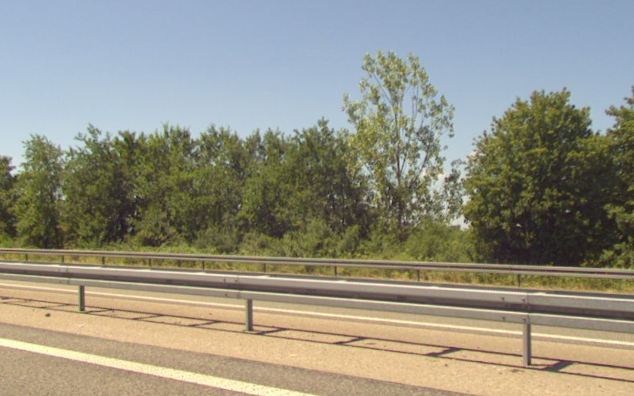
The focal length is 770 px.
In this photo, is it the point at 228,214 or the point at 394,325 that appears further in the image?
the point at 228,214

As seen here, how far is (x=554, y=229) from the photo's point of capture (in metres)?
29.7

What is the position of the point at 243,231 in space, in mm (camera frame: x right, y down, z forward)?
(-4327, 1882, 44668)

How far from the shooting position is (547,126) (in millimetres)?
29791

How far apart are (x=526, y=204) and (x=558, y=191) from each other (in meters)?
1.35

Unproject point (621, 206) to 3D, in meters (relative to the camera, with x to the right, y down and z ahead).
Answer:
(11.19, 0.31, 29.20)

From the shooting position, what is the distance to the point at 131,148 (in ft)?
172

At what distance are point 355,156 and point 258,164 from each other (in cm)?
838

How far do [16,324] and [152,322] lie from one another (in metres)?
2.02

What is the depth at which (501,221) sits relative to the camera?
99.4ft

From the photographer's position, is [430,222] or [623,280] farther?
[430,222]

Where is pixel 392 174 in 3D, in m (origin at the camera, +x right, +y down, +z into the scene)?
(3.73, -1.17, 39.03)

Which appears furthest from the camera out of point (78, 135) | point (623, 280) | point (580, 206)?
point (78, 135)

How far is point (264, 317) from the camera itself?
12701 millimetres

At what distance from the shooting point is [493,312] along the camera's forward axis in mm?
7953

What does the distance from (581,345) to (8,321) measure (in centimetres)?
827

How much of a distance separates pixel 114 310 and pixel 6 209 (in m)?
52.7

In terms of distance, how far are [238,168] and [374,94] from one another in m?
11.0

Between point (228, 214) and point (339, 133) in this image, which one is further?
point (228, 214)

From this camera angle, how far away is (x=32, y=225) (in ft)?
178

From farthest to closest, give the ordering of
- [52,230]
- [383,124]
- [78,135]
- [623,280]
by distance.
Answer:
1. [52,230]
2. [78,135]
3. [383,124]
4. [623,280]

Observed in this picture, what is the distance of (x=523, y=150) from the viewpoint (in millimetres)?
30562

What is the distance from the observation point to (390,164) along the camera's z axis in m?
41.0
